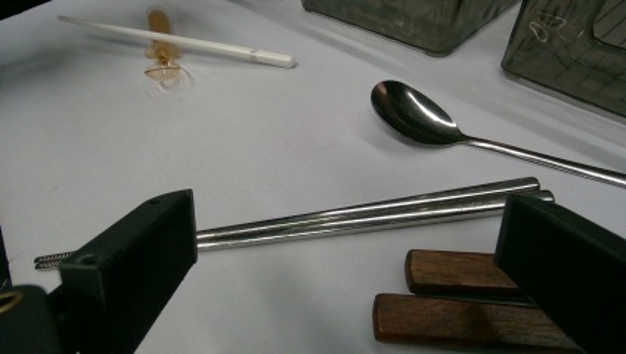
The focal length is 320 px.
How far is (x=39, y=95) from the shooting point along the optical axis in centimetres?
27.6

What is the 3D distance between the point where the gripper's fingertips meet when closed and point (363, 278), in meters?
0.038

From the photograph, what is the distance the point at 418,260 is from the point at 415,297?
14mm

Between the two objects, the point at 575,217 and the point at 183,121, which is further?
the point at 183,121

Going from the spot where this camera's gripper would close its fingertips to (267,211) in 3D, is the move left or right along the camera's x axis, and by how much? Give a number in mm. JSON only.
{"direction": "left", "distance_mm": 31}

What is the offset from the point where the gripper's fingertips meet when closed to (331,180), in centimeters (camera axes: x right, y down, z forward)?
(0.1, -0.5, 4.9)

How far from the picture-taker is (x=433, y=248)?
0.425 ft

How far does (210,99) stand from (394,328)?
0.617 ft

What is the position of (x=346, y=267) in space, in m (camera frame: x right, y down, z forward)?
(0.014, 0.037, 0.131)

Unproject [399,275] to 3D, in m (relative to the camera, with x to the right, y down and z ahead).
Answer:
(0.034, 0.039, 0.125)

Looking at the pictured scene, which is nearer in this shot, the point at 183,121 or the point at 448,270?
the point at 448,270

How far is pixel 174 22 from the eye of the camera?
32.4cm

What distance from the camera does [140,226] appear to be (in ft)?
0.225

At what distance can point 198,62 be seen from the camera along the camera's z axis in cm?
26.2

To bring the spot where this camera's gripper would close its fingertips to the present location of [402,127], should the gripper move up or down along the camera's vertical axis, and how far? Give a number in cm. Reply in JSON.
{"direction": "up", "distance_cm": 3.2}

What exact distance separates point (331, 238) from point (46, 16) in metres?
0.491

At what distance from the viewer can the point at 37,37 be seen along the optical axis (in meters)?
0.362

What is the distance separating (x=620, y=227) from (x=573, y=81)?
0.080 meters

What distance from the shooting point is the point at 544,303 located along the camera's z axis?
7.3cm

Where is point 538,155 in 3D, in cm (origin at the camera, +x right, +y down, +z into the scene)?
(10.5, -1.0, 14.8)

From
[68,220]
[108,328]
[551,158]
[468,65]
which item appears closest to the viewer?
[108,328]

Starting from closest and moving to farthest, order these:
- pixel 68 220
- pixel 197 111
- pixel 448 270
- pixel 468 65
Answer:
pixel 448 270, pixel 68 220, pixel 468 65, pixel 197 111

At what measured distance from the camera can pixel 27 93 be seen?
28.1 cm

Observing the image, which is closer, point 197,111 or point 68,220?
point 68,220

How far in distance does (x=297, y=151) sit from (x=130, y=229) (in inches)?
4.63

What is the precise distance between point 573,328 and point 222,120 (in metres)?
0.194

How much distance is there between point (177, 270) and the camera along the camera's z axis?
79 millimetres
